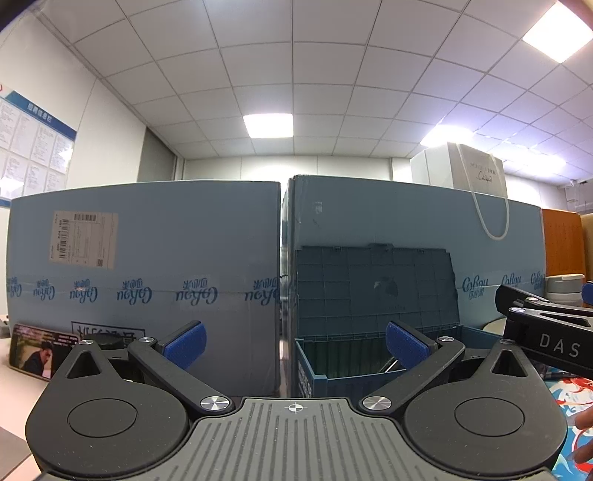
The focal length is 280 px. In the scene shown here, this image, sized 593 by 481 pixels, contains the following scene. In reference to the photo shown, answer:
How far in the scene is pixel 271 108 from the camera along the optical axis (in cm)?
276.9

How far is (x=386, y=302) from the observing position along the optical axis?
0.958 ft

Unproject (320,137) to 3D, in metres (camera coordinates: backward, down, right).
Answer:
(-3.491, -1.606, 0.306)

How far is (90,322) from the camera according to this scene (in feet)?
0.954

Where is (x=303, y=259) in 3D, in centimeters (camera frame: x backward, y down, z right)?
(-29.5, 0.4, 0.6)

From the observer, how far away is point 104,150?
2128 mm

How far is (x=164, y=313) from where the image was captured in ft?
1.013

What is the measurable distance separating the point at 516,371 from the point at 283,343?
0.899ft

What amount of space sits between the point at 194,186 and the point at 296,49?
7.215 ft

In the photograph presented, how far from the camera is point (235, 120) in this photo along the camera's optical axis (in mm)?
3035

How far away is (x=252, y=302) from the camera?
1.062ft

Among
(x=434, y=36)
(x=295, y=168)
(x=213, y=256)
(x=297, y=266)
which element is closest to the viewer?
(x=297, y=266)

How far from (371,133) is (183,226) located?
11.674 ft

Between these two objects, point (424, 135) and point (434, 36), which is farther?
point (424, 135)

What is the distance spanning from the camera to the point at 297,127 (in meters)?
3.255

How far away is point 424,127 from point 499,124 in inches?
41.57

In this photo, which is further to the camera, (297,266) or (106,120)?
(106,120)

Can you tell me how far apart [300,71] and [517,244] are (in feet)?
8.016

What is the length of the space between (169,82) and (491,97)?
10.824 ft

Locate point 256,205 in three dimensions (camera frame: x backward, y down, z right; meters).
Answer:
(-0.329, -0.061, -0.050)

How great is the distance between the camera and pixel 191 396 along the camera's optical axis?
0.206 ft

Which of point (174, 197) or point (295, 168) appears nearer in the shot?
point (174, 197)

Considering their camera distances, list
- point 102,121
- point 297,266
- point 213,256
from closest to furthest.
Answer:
point 297,266 < point 213,256 < point 102,121
